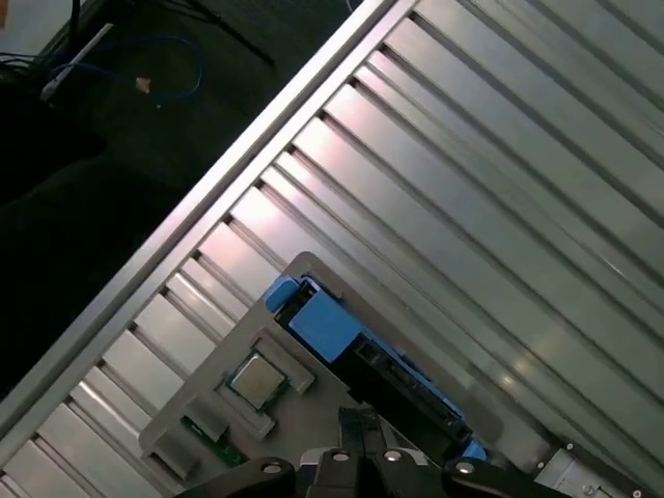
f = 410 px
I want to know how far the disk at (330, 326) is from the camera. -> 18.0 centimeters
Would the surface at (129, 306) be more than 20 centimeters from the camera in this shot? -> Yes
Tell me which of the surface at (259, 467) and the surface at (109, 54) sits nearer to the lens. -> The surface at (259, 467)
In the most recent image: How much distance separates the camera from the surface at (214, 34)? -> 122.3 centimeters
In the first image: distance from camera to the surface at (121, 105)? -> 120.6 centimeters
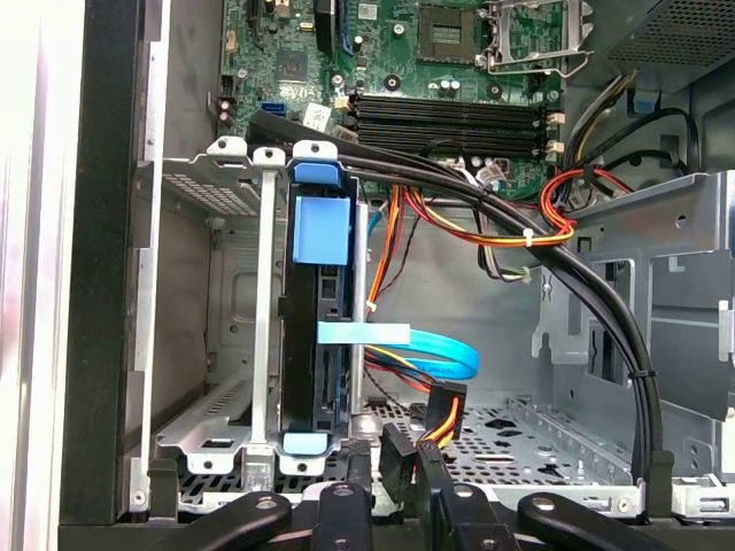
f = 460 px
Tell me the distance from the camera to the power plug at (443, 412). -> 19.1 centimeters
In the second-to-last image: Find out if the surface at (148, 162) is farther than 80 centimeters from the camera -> Yes
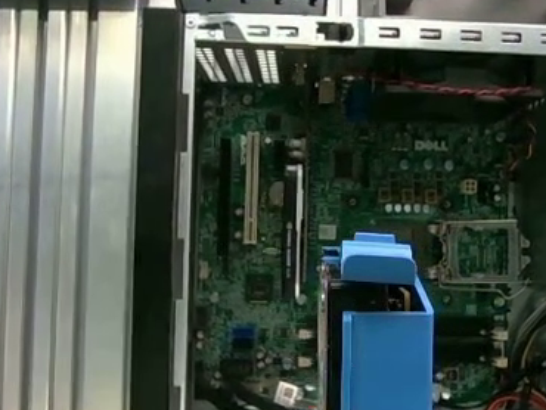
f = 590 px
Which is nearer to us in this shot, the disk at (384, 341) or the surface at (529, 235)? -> The disk at (384, 341)
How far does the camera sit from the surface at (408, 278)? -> 13.0 centimeters
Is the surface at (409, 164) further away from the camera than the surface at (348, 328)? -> Yes
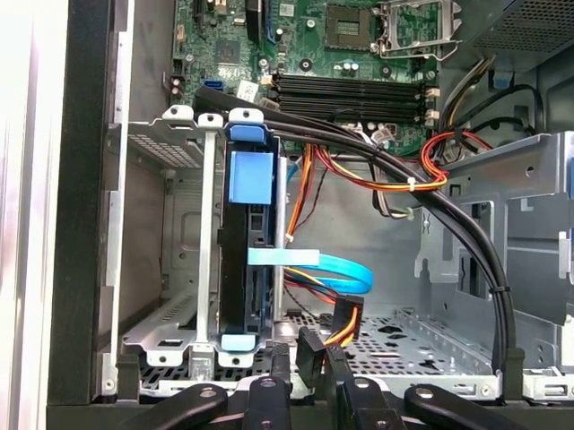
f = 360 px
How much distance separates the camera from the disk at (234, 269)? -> 18.2 centimeters
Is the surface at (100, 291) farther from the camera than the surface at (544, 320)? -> No
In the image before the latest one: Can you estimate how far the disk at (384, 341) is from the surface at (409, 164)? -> 34.4 centimeters
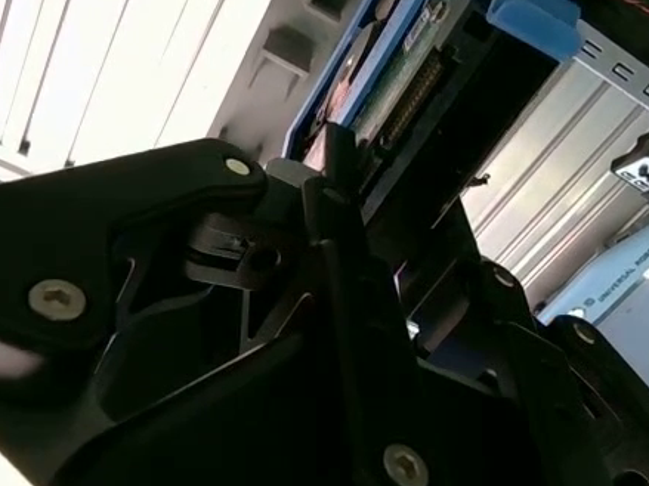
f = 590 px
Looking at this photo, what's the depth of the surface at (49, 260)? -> 7.5 centimeters
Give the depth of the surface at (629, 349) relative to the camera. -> 59.7 centimeters
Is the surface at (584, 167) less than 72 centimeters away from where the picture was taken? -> Yes
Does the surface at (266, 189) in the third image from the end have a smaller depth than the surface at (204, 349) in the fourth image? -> No
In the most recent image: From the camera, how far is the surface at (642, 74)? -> 29.0 centimeters
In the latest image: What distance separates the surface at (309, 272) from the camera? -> 9.9 centimeters
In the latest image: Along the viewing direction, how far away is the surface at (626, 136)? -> 49.4 centimeters
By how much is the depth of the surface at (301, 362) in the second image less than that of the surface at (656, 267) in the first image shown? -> 15.7 centimeters
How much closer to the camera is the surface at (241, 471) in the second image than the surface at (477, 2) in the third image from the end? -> 29.2 centimeters
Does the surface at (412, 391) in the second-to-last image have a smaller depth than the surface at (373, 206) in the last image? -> Yes
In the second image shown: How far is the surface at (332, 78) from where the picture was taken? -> 31.9 centimeters
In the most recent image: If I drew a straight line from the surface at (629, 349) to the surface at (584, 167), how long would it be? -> 21.3 centimeters
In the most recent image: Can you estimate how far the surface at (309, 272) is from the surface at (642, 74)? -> 26.7 centimeters
